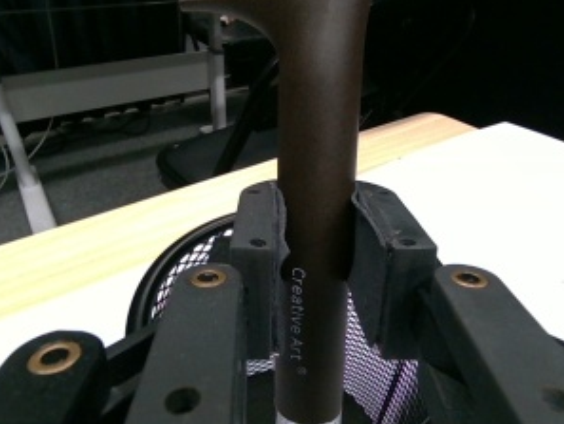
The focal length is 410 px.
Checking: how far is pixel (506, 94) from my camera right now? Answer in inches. 39.0 inches
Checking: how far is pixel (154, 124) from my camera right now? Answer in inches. 76.2 inches
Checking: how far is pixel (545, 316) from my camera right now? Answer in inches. 9.4 inches
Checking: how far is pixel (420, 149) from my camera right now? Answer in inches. 16.1 inches
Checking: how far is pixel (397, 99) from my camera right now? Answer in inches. 30.3 inches
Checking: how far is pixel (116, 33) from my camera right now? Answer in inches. 61.8 inches
